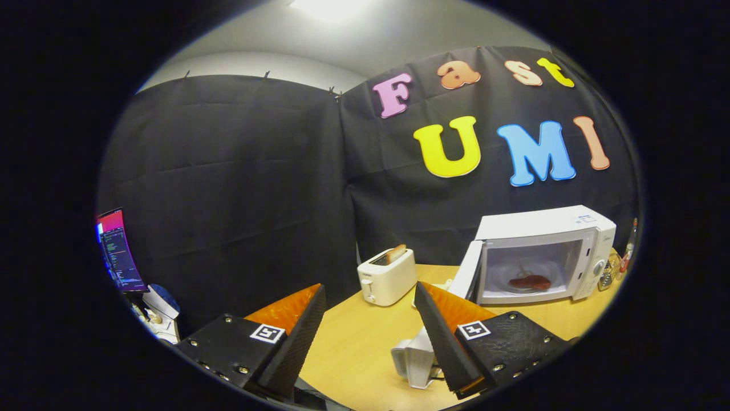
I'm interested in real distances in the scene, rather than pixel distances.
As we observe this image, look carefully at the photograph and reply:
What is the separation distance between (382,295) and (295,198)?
60.5 centimetres

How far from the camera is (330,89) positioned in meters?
0.99

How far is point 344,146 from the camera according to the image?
103.6 centimetres

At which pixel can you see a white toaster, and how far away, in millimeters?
(388, 275), 500 millimeters

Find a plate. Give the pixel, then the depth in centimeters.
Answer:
(507, 280), 40.8 centimeters

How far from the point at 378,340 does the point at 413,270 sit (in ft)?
1.05

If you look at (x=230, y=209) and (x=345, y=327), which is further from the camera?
(x=230, y=209)

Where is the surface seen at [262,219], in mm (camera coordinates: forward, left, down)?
(696, 454, 32)

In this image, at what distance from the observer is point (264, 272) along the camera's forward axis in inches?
26.53

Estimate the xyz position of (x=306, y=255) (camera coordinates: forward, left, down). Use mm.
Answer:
(826, 301, 230)

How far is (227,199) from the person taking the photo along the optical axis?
1.935ft

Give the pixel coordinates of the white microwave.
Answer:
[545, 254]

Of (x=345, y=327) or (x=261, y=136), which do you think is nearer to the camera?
(x=345, y=327)

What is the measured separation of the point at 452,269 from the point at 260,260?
80.7 cm

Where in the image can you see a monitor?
[117, 251]

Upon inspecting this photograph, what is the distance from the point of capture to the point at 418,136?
32.67 inches

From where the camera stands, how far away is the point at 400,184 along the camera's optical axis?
91.2cm

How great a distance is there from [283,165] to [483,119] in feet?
3.11

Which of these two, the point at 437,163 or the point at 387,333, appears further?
the point at 437,163

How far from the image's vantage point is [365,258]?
1.09 metres

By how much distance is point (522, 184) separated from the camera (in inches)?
22.62

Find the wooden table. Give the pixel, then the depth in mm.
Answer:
(353,343), 365 mm
